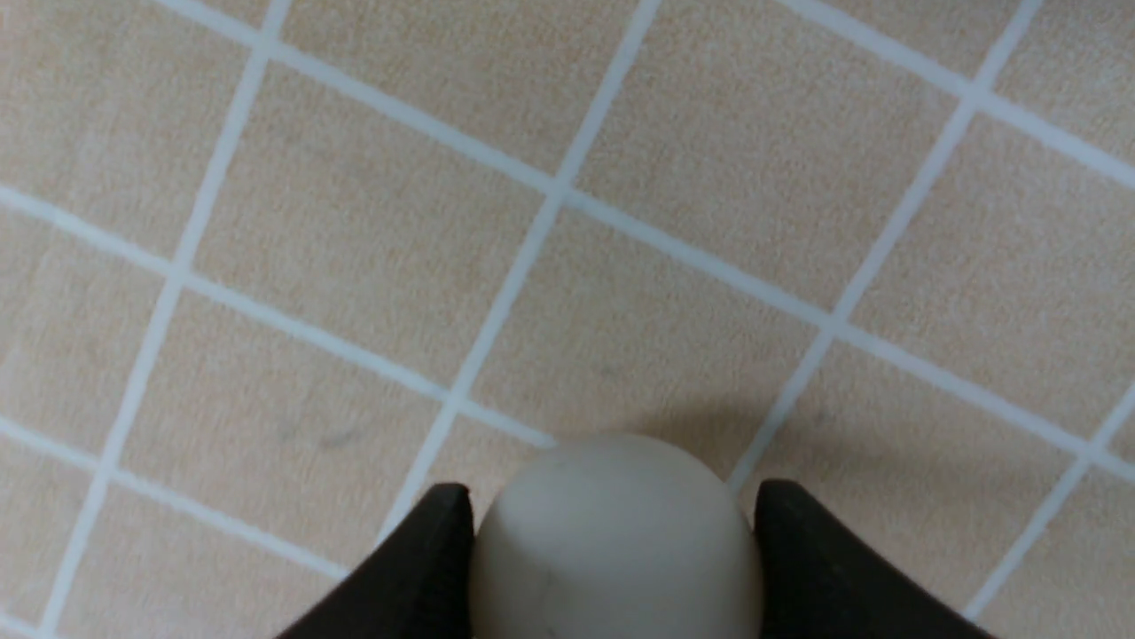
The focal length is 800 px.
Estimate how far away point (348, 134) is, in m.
0.121
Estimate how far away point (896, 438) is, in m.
0.130
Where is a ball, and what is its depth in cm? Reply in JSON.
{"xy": [616, 556], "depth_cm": 9.3}
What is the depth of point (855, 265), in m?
0.123
